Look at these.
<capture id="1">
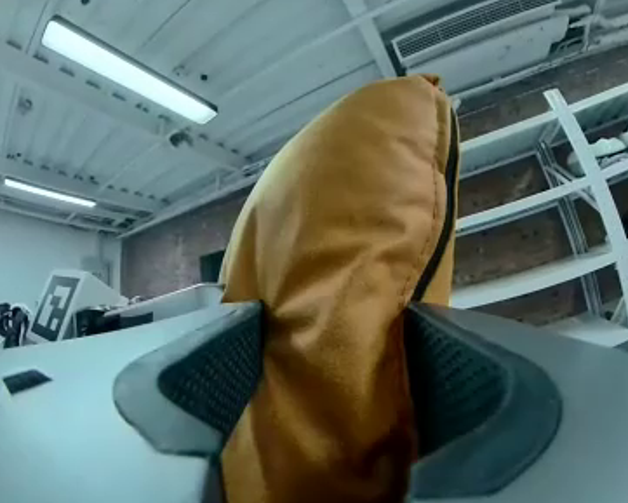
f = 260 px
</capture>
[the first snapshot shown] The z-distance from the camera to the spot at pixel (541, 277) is 109cm.
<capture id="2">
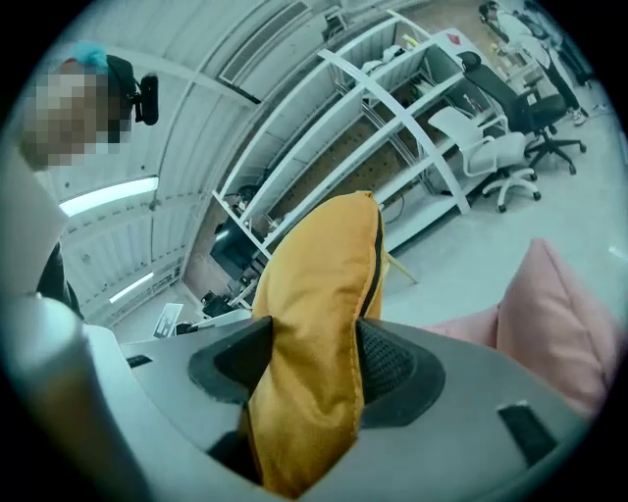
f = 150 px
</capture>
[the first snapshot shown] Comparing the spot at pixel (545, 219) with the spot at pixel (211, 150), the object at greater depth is the spot at pixel (211, 150).
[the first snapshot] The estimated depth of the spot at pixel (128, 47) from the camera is 122cm.
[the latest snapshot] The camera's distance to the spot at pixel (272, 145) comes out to 151cm.
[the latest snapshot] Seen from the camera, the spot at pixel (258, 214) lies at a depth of 193cm.
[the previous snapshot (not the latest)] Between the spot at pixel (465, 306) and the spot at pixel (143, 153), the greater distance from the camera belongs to the spot at pixel (143, 153).
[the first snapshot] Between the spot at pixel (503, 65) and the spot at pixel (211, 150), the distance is 286cm.
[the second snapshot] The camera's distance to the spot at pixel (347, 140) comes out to 154cm.
